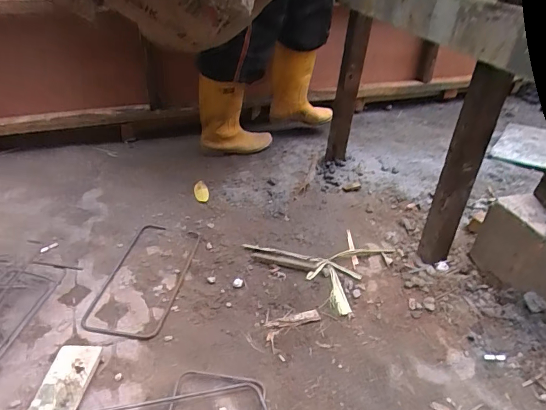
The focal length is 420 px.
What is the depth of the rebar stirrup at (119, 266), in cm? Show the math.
Edge pixels: (165, 227), (113, 336)
True size ≈ 28.3 cm
Size in the image = √((165 − 113)² + (336 − 227)²) = 121 px
Distance from the camera = focal length × true size ÷ size in the image = 420 × 28.3 ÷ 121 = 98.2 cm
